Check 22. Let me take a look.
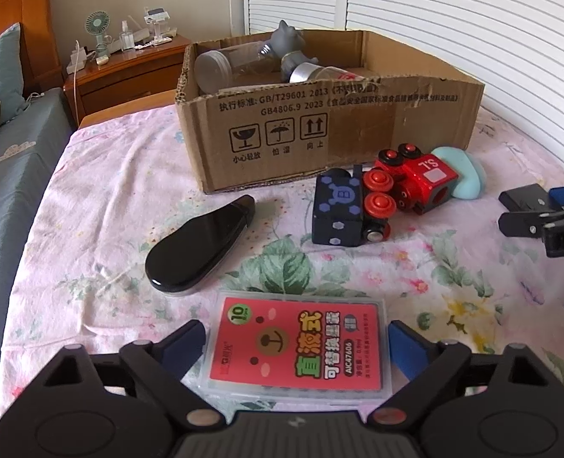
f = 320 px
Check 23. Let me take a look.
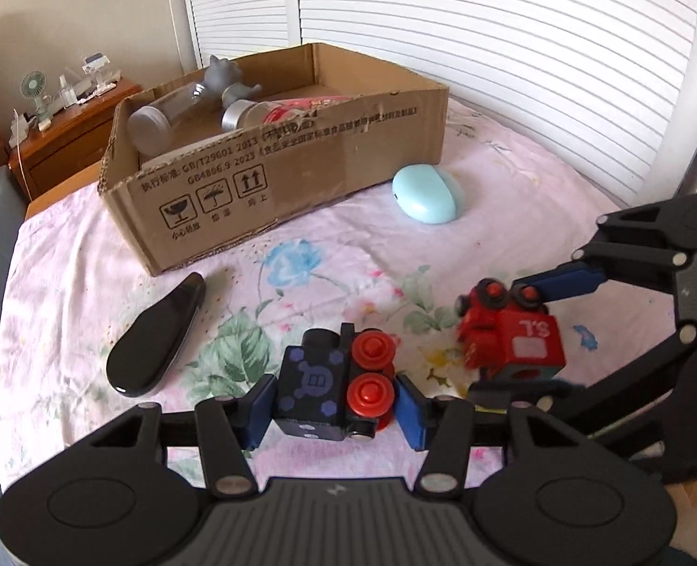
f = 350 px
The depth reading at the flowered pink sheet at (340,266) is 213 millimetres.
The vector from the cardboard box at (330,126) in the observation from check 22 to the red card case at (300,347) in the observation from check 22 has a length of 150 millimetres.
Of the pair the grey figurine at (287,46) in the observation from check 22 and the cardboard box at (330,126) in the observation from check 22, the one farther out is the grey figurine.
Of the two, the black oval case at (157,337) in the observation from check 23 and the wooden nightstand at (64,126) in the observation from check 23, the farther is the wooden nightstand.
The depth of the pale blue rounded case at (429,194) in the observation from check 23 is 229 millimetres.
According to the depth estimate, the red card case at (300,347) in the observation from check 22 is 127 millimetres from the camera.
